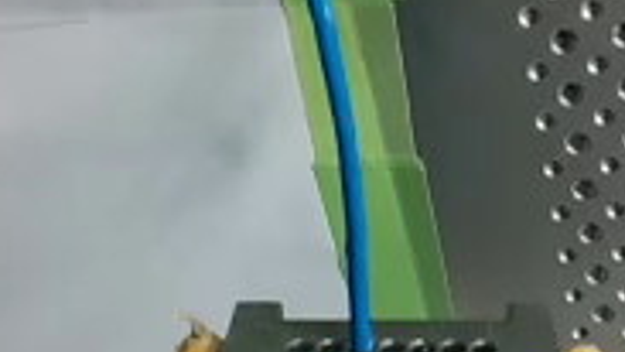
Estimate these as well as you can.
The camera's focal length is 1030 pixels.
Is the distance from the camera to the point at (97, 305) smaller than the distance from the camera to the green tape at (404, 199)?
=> no
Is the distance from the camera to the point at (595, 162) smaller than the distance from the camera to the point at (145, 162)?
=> yes
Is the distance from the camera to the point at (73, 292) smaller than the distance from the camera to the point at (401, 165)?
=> no
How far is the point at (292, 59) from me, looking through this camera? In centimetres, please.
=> about 36.8 cm
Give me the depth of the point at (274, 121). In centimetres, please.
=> about 38.6 cm
